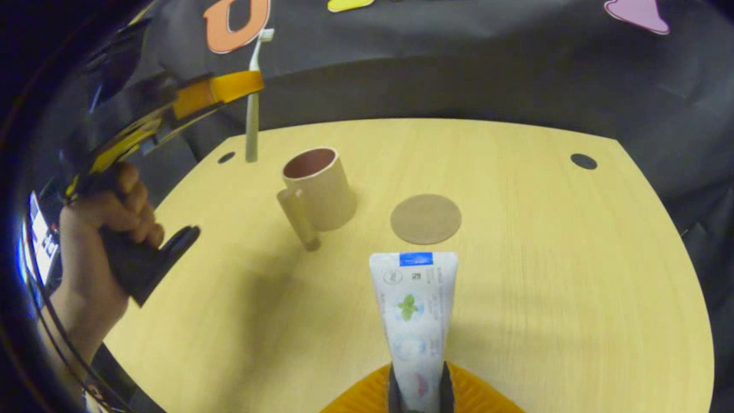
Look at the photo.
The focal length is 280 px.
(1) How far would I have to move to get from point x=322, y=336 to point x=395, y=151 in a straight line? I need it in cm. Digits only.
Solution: 38.3
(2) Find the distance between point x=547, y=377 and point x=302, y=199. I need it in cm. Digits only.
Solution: 34.7
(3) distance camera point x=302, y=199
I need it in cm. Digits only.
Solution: 33.7
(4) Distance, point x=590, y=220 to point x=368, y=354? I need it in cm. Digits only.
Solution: 34.3
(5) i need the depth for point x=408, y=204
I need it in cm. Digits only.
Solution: 38.1
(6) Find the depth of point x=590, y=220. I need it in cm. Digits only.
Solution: 28.3
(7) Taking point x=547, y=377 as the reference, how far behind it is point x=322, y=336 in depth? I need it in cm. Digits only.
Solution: 9.5
